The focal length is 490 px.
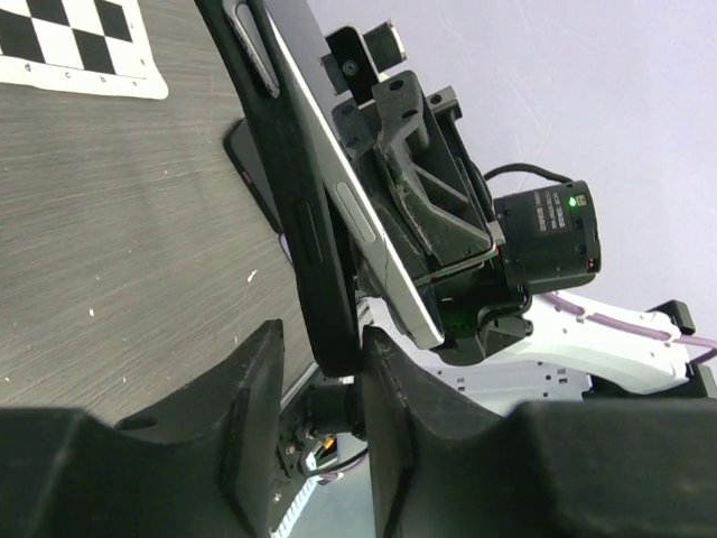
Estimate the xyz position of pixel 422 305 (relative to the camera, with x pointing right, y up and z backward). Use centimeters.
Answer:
(1.7, -1.0, -13.2)

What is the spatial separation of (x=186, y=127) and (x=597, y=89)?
1.881 ft

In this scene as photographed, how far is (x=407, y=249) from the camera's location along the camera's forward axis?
18.0 cm

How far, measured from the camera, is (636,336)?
0.415 meters

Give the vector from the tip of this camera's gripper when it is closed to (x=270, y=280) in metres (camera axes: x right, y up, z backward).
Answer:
(-0.103, 0.003, -0.479)

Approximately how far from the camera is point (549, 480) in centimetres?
3.2

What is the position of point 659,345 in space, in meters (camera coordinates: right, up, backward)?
(0.252, -0.065, -0.420)

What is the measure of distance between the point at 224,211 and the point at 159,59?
6.92 inches

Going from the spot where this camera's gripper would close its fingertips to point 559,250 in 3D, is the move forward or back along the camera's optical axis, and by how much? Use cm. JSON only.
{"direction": "forward", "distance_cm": 12.9}

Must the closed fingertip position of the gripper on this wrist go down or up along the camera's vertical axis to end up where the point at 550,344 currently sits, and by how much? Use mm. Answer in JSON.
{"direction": "down", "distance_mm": 40}

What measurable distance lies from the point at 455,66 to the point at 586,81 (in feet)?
0.615

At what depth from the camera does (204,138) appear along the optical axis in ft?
1.816

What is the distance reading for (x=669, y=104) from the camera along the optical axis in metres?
0.694

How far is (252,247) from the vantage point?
1.975 feet

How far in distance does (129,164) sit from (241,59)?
401 millimetres

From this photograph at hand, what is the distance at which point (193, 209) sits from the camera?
50.9 cm

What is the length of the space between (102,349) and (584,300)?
15.44 inches

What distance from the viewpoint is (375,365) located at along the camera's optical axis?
4.35 inches

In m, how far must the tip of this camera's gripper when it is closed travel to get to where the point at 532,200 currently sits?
0.187

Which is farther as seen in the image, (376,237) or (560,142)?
(560,142)

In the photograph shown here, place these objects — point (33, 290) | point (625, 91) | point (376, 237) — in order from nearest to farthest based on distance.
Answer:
point (376, 237) → point (33, 290) → point (625, 91)

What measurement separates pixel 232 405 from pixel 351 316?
5.0 cm

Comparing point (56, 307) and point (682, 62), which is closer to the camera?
point (56, 307)

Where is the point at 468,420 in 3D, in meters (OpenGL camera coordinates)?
(0.017, -0.023, -0.075)

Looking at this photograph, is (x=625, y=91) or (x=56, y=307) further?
(x=625, y=91)

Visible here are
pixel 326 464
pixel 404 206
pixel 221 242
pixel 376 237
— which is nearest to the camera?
pixel 376 237

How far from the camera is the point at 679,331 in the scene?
43.7 centimetres
